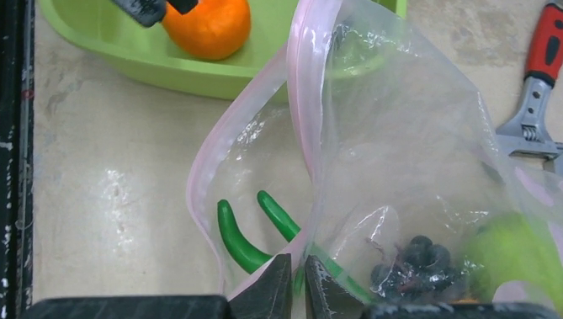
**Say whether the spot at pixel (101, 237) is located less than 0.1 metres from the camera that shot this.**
no

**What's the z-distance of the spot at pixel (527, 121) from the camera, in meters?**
about 0.333 metres

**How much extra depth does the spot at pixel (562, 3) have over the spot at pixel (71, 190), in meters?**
about 0.092 metres

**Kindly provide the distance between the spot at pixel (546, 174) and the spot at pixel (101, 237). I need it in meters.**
about 0.383 metres

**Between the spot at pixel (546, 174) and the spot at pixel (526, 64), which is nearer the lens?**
the spot at pixel (546, 174)

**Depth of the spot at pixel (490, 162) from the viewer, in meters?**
about 0.289 metres

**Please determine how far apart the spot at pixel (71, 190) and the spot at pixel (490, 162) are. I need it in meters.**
about 0.342 metres

